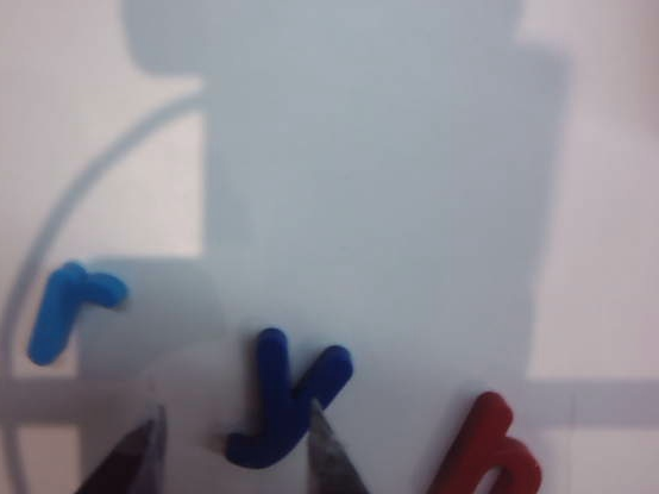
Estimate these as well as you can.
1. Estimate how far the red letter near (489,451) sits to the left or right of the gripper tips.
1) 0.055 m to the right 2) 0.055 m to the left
1
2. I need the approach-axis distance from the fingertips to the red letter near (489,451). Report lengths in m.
0.015 m
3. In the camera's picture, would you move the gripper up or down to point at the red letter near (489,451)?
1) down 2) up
1
